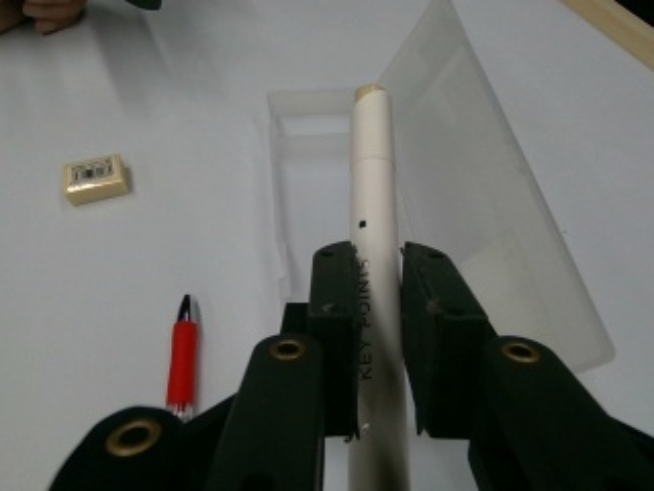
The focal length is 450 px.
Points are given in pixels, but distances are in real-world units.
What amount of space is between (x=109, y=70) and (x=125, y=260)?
169mm

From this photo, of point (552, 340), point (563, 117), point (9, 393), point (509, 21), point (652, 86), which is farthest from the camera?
point (509, 21)

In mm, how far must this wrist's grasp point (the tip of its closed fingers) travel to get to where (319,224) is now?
150

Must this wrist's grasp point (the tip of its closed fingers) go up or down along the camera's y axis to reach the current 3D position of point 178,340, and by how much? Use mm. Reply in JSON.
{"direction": "down", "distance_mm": 38}

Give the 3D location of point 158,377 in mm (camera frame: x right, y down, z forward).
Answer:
(-80, 62, 211)

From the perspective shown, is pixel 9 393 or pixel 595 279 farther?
pixel 595 279

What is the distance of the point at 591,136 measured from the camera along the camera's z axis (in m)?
0.31

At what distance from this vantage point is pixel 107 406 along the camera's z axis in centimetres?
20.3

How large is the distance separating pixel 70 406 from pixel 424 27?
0.27 m

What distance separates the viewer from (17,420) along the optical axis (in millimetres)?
199

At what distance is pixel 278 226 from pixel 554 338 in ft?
0.51

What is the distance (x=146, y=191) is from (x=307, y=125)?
11.3 cm

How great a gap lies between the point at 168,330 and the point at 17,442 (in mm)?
77

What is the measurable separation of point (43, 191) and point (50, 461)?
6.10 inches

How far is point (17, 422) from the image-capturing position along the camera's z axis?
199mm

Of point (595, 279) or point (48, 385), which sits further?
point (595, 279)

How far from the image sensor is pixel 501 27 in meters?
0.37

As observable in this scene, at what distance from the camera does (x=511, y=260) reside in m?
0.18

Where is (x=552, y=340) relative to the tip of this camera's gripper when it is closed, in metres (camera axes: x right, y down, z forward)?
(0.069, 0.027, 0.041)

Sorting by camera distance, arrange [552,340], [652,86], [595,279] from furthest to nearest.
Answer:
1. [652,86]
2. [595,279]
3. [552,340]

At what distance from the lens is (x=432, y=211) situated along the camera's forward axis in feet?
0.76

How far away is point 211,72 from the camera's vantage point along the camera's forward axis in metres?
0.33

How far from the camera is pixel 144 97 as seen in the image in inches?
12.34

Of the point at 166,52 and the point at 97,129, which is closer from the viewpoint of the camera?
the point at 97,129

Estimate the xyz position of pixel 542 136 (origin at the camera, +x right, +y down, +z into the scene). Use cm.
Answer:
(15.0, -7.6, 30.5)

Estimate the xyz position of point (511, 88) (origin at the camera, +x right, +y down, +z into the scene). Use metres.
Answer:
(0.139, -0.118, 0.331)

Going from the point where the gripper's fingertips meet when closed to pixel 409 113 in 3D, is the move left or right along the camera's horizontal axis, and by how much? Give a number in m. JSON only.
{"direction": "right", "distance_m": 0.038}
